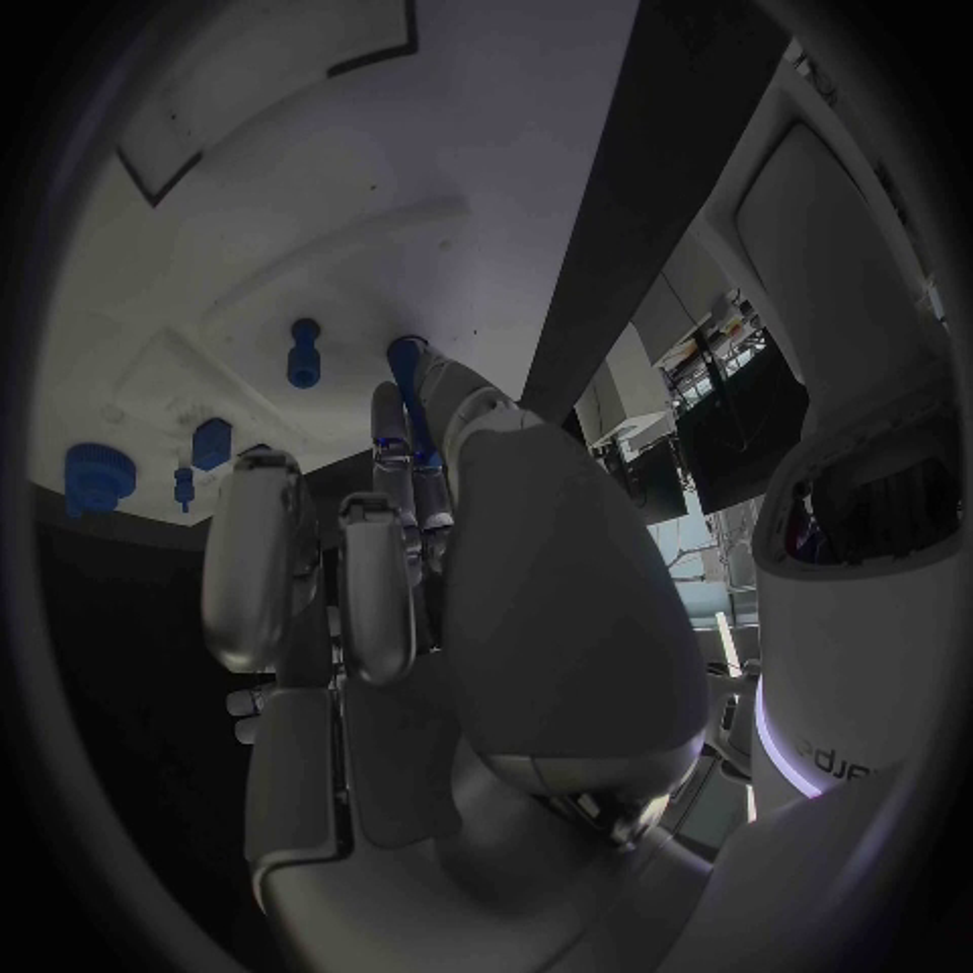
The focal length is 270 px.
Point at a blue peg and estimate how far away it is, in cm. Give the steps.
Position in the image: (307, 351)
Edges: (303, 319), (303, 388)
Size in the image = 388 - 319 = 69 px
Real size ≈ 2.3 cm
Distance = focal length * real size / size in the image = 270 * 2.3 / 69 = 9.0 cm
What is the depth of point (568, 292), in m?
0.140
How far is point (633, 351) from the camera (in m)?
1.372
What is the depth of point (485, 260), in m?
0.104
